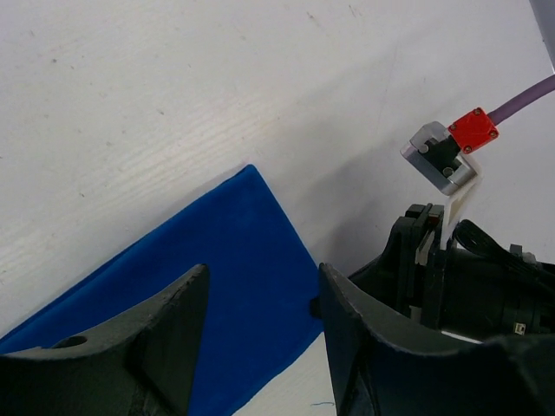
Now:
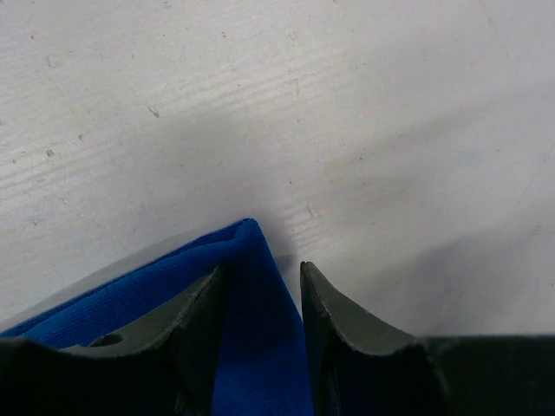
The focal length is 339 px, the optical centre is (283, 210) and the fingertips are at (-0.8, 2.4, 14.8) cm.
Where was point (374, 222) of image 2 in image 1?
[297, 153]
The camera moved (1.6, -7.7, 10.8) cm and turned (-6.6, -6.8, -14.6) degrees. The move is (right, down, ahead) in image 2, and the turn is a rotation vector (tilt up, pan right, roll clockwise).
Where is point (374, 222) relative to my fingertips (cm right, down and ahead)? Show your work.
Match in image 1: (297, 153)
Lens distortion: small
Corrected for the turn = (297, 153) rotated by (6.6, 6.8, 14.6) degrees = (358, 122)
Disparity in y = 122 − 222 = -100 px
Pixels from centre = 122 − 210 = -88 px
Depth = (focal length × move down − pixels from centre × move ahead) / disparity = (339 × (-7.7) − (-88) × 10.8) / (-100) = (-2610.3 − (-950.4)) / (-100) = -1659.9 / (-100) = 16.6 cm
Right of the camera = (x − centre x) × depth / focal length = (374 − 283) × 16.6 / 339 = 4.5 cm
Down from the camera = (y − centre y) × depth / focal length = (222 − 210) × 16.6 / 339 = 0.6 cm
From the fingertips = (right, down, depth) − fingertips = (4.5, 0.6, 16.6) − (-0.8, 2.4, 14.8) = (5.3, -1.8, 1.8) cm
If I closed now, would that point be between the fingertips? no
